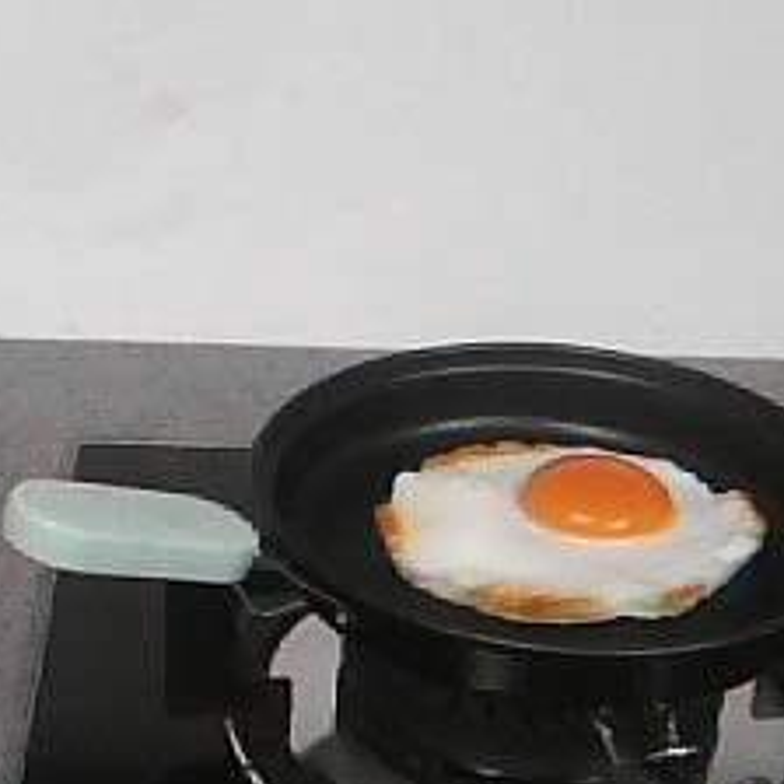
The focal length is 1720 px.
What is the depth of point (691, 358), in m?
0.740
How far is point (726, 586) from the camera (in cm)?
45.9
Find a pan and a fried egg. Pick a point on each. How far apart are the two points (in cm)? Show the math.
Pan: at (330, 449), depth ~ 51.0 cm
Fried egg: at (533, 533), depth ~ 47.1 cm
Gap in the image plane ~ 5.8 cm
Depth gap = 51.0 - 47.1 = 3.9 cm
Straight-line distance = sqrt(gap in the image plane**2 + depth gap**2) = sqrt(5.8**2 + 3.9**2) = 7.0 cm
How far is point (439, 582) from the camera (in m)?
0.457
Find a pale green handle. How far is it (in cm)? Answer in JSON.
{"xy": [75, 526], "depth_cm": 39.0}
